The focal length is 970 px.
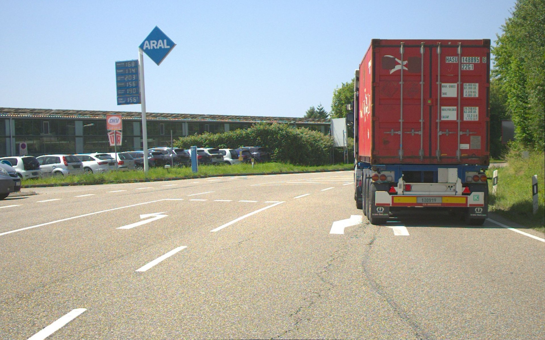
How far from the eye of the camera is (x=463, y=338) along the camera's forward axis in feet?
26.7

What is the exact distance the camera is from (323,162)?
7578 cm

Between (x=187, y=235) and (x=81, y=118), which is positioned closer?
(x=187, y=235)

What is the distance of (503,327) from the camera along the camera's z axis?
342 inches

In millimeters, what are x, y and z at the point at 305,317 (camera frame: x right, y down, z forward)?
(324, 1413, 9136)

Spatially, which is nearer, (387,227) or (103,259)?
(103,259)

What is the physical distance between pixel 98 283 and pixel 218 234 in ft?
22.2

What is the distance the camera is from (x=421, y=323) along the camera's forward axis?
8.78 meters

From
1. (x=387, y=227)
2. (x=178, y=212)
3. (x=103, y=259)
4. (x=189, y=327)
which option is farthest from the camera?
(x=178, y=212)

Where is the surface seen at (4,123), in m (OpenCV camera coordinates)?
(-18.76, -2.99, 68.45)

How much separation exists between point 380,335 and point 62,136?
216 ft

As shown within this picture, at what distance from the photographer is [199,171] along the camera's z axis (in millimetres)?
54451

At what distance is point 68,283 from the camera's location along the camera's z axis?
11128mm

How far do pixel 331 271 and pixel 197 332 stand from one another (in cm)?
478

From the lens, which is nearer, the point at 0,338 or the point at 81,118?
the point at 0,338

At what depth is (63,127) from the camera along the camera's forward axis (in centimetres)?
7541

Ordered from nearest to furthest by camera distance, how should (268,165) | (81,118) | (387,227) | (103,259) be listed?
1. (103,259)
2. (387,227)
3. (268,165)
4. (81,118)

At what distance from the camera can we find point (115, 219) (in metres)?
21.4

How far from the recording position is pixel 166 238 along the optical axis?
1711 centimetres

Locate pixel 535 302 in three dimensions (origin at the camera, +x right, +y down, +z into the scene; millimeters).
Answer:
(2774, 1412, 10181)

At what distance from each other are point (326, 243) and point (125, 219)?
20.3ft

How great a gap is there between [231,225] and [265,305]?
10196 mm

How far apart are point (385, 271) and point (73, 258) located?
14.5ft
